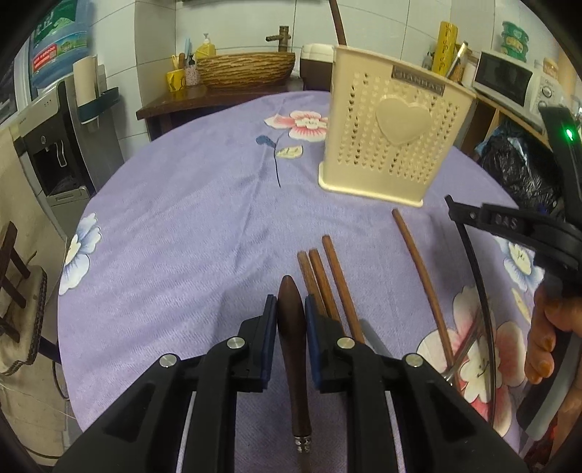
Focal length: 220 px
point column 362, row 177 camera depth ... 22.2 cm
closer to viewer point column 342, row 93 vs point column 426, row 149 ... point column 342, row 93
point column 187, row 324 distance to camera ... 13.4 cm
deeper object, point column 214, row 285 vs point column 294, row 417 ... point column 214, row 285
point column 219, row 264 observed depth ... 16.7 cm
